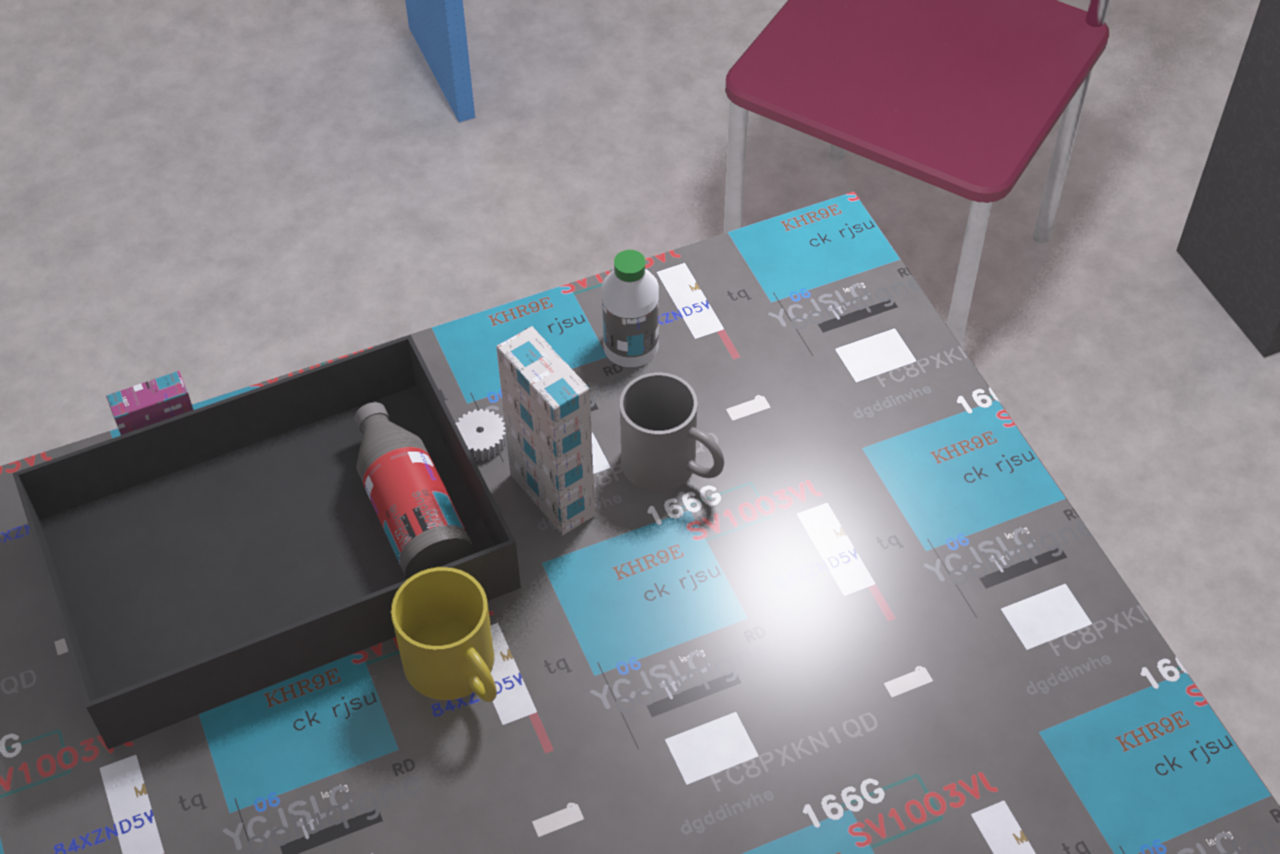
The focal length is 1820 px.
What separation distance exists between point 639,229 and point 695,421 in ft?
4.65

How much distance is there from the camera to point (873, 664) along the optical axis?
1588 millimetres

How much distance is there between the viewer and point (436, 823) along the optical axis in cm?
150.0

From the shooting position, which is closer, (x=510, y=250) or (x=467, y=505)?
(x=467, y=505)

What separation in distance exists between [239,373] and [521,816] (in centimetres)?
150.4

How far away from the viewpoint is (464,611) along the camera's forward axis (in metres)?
1.59

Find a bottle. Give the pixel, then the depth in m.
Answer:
(408, 495), 1.616 m

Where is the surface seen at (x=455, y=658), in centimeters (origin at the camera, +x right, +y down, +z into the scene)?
(-15.4, 19.3, 151.7)

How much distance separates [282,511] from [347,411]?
127 mm

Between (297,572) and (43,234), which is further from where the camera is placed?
(43,234)

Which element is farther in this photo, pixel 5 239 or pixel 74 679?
pixel 5 239

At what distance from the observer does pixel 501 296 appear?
9.659ft

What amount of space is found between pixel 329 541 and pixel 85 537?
0.23 metres

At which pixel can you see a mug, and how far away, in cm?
(667, 449), 164.8 cm

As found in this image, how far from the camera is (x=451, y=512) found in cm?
161.9

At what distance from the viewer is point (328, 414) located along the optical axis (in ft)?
5.74

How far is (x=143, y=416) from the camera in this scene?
65.50 inches

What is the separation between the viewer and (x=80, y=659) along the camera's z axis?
5.092 ft

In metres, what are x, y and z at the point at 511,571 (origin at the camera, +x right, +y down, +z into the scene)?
(-0.114, 0.128, 1.610)
